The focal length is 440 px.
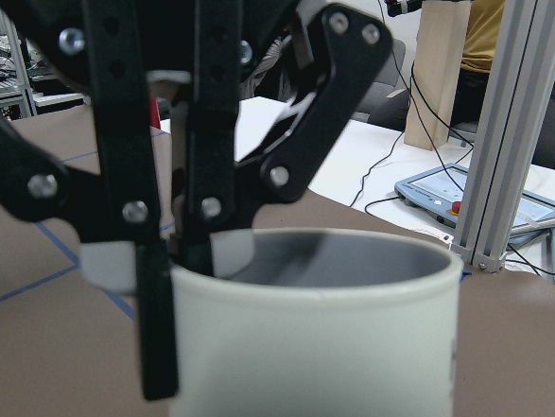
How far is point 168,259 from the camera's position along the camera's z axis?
4.39 inches

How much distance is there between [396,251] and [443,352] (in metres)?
0.049

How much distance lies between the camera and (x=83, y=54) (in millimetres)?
102

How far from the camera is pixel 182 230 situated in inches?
4.61

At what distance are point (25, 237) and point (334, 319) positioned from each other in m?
0.714

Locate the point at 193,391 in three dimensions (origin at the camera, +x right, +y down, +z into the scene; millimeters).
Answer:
(-21, 46, 109)

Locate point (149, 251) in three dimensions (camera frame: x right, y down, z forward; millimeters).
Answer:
(-32, 11, 109)

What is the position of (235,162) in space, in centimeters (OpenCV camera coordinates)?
(-1.2, -1.3, 12.4)

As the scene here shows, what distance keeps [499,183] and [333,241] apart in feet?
1.473

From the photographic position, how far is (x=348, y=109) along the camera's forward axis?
125 mm

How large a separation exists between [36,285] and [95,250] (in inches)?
21.83

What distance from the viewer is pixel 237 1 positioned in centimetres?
10.8

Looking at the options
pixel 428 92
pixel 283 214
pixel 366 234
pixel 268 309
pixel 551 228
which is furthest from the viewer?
pixel 428 92

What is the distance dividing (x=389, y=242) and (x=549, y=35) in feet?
1.378

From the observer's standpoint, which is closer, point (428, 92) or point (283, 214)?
point (283, 214)

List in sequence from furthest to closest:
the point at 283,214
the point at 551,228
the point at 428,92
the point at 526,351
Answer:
the point at 428,92 → the point at 551,228 → the point at 283,214 → the point at 526,351

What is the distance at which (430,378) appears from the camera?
0.108 m

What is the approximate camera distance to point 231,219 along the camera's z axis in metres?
0.119

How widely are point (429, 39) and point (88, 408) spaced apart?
114.6 centimetres

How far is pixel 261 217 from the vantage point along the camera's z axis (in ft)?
2.392

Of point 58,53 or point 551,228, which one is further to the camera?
point 551,228

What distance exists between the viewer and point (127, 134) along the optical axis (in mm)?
104

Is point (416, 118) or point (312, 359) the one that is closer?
point (312, 359)
